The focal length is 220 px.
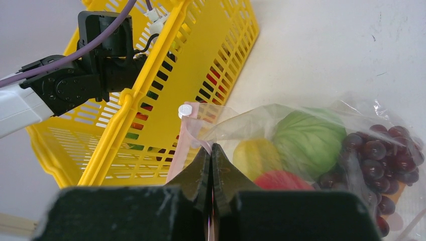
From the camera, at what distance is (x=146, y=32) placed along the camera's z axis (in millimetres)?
557

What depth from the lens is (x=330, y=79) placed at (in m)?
0.38

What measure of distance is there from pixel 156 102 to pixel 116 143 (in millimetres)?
79

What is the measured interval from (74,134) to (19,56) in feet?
1.33

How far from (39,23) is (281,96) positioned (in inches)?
30.70

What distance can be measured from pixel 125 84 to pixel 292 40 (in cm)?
33.9

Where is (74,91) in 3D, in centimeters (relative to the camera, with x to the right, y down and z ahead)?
(-18.6, -3.9, 29.9)

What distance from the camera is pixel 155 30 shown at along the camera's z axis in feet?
1.28

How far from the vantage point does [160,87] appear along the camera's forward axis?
1.056ft

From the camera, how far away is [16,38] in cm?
66.0

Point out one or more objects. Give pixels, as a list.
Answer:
- red tomato [284,180]
- green cabbage [308,141]
- zip-top bag [301,113]
- pink zipper [183,146]

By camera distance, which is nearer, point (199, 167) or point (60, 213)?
point (60, 213)

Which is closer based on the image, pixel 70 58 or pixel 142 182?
pixel 70 58

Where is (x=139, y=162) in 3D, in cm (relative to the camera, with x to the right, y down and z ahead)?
(-10.7, 6.5, 33.1)

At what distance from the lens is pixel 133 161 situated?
1.052ft

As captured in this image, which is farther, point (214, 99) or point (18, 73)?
point (214, 99)

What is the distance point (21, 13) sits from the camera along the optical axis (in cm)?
66.4

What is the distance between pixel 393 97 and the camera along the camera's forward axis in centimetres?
32.4
